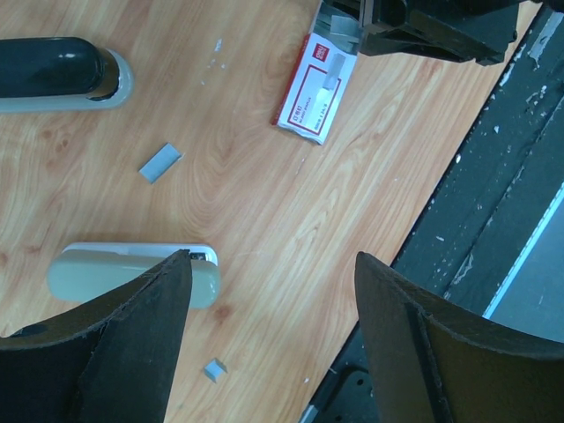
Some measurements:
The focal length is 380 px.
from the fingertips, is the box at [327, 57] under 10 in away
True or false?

True.

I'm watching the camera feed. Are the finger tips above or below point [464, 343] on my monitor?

Above.

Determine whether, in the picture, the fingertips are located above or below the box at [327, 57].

Below.

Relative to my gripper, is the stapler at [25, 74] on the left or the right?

Left.

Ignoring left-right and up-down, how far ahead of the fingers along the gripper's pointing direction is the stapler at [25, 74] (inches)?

3.5 in.

